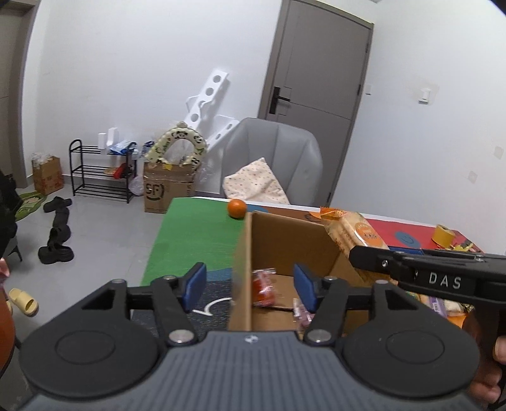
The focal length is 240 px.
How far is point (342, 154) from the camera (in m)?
2.058
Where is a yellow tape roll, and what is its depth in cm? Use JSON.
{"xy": [443, 236], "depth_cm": 57.1}
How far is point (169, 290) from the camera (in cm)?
8.7
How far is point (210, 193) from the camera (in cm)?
197.7
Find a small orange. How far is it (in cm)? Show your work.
Location: (236, 207)
Edge pixels: (227, 208), (247, 208)
Apparent size = 247 - 227 = 20 px
Actual size ≈ 4.2 cm
Distance = focal length · actual size / apparent size = 240 · 4.2 / 20 = 50.4 cm
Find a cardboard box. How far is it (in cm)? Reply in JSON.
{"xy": [166, 181], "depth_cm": 166.1}
